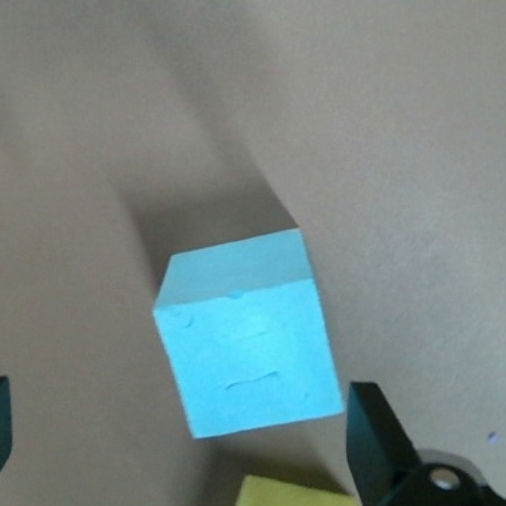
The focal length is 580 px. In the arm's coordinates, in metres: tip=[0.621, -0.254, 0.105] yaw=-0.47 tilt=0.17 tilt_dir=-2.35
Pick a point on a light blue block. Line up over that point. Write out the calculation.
Light blue block: pixel (241, 336)
Spot straight below the gripper: (195, 325)
Offset right in the image: about 0.018 m
Offset up in the image: about -0.004 m
Image right, in the arm's axes = (cos(yaw), sin(yaw)) = (cos(-0.47), sin(-0.47)) = (0.892, -0.453)
Image up, in the arm's axes = (-sin(yaw), cos(yaw)) = (0.453, 0.892)
Move = offset right * image right + offset up * image up = 0.018 * (0.892, -0.453) + (-0.004) * (0.453, 0.892) = (0.014, -0.012) m
New position = tip + move = (0.621, -0.254) + (0.014, -0.012) = (0.635, -0.266) m
Length of the move = sqrt(0.014^2 + (-0.012)^2) = 0.018 m
Lined up before moving (within 0.02 m)? 0.018 < 0.02, so yes
